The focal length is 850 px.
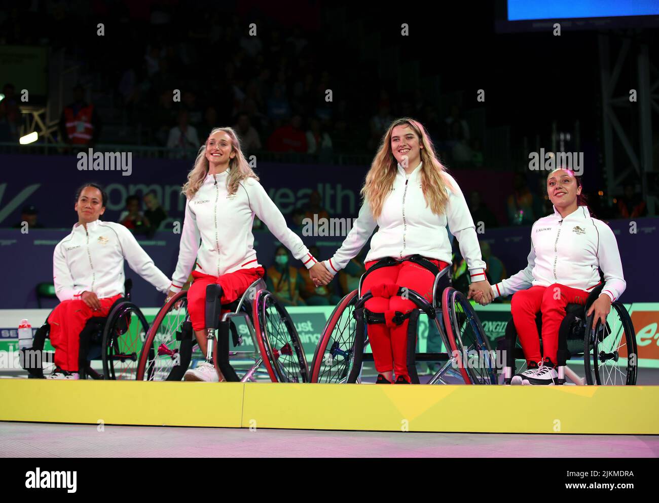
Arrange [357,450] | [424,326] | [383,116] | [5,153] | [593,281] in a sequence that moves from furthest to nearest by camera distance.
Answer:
[383,116] → [5,153] → [424,326] → [593,281] → [357,450]

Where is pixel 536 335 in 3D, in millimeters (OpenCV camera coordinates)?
(1109, 452, 4547)

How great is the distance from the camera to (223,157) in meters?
4.95

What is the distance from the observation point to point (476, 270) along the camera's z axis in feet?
14.6

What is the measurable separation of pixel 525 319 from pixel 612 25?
5.74 meters

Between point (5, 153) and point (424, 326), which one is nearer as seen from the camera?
point (424, 326)

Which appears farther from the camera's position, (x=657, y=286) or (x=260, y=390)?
(x=657, y=286)

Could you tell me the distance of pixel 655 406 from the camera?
342 cm

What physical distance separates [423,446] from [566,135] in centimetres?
1067

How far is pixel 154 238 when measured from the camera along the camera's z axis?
30.0 feet

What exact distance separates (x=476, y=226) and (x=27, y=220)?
506 cm

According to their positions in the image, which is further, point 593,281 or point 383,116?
point 383,116

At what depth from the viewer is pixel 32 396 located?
4.03 metres

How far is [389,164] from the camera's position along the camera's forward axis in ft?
15.1

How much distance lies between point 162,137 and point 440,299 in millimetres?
7087

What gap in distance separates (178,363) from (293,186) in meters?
6.14

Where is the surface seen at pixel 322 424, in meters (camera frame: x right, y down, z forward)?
(-0.03, 0.74, 3.65)

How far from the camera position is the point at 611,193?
419 inches

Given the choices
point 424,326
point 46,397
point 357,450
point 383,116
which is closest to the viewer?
point 357,450

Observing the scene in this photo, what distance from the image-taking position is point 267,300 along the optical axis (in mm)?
4637

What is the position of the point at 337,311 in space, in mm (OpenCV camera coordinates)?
(39, 295, 4180)

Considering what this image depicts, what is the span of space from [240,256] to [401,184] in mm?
999
